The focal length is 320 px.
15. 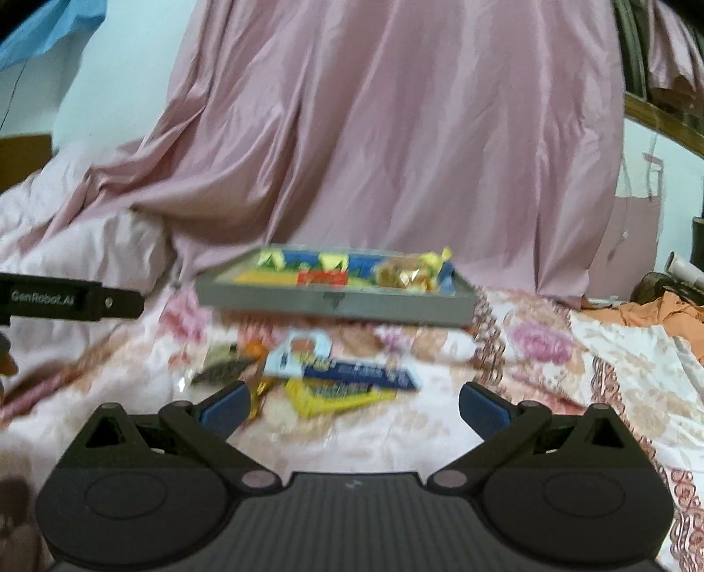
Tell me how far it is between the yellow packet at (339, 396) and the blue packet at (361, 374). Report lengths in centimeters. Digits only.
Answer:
4.1
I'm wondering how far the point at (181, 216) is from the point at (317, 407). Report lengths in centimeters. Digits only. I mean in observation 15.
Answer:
41.0
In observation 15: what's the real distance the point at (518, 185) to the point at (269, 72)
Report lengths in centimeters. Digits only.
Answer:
60.0
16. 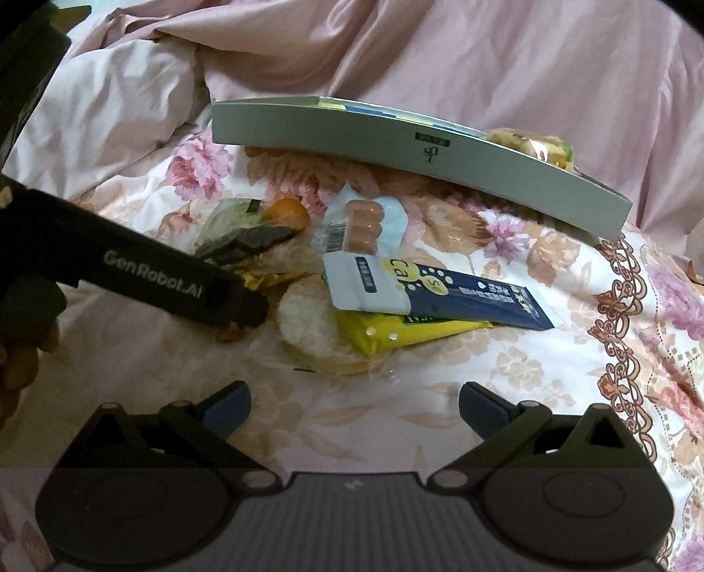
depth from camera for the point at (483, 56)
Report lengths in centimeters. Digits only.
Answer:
38.2
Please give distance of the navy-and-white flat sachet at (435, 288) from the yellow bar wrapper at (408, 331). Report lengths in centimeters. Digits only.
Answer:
3.1
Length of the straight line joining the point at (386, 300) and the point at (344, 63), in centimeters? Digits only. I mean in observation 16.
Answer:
42.4
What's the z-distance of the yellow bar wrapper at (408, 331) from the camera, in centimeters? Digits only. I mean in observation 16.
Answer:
16.7
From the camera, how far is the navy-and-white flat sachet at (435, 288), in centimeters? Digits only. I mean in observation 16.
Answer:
17.9
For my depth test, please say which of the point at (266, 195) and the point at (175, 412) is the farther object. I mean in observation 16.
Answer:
point at (266, 195)
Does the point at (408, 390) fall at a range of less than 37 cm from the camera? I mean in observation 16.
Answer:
Yes
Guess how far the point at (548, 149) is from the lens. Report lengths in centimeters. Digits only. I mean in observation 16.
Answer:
20.7
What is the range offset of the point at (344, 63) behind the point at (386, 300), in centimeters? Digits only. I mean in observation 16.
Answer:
22.7
